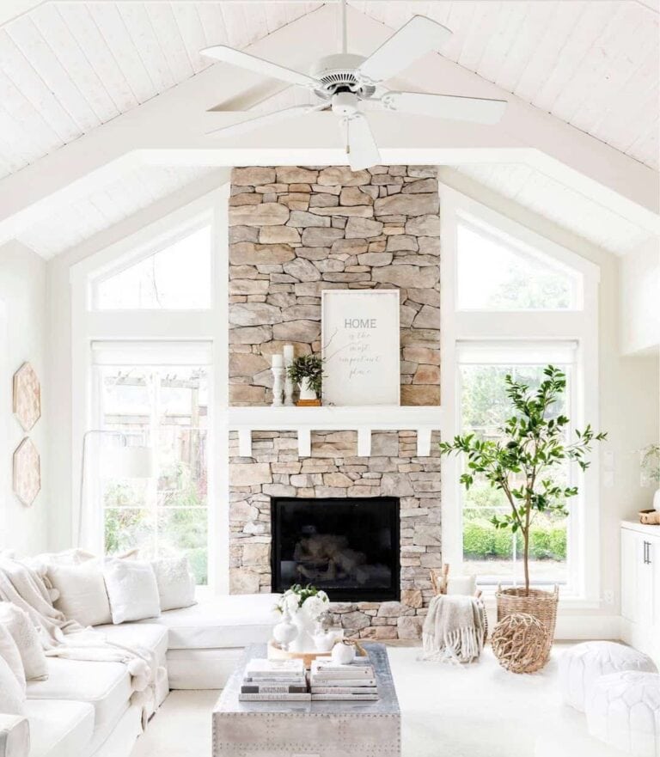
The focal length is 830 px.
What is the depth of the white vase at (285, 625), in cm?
419.9
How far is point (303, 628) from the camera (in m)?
4.195
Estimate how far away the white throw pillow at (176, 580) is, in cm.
530.9
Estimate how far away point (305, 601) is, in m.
4.207
